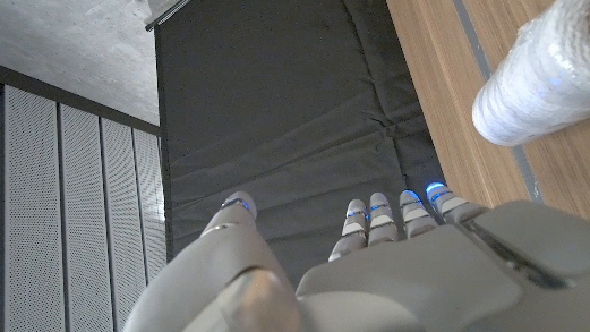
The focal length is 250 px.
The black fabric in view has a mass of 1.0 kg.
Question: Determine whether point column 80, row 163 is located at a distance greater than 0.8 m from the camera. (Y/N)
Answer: Y

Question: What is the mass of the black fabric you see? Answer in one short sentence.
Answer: The black fabric has a mass of 1.0 kg.

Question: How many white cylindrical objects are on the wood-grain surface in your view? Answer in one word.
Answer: One

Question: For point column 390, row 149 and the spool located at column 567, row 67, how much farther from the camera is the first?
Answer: 0.503 m farther.

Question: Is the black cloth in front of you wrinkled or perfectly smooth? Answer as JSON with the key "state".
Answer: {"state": "wrinkled"}

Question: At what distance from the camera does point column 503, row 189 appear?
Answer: 0.257 m, roughly.

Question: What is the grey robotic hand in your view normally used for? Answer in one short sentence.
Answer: It is normally used for grasping and handling objects.

